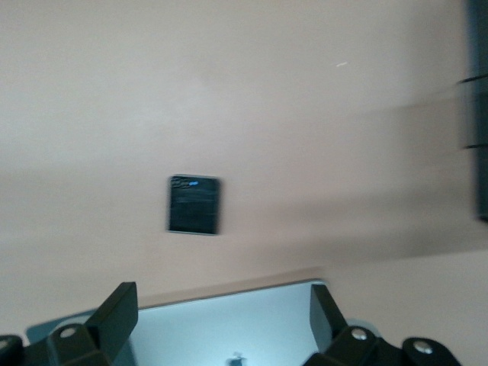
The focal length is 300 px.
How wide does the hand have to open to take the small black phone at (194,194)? Looks like 7.1 cm.
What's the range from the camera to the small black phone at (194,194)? I'd say 42.7 cm.
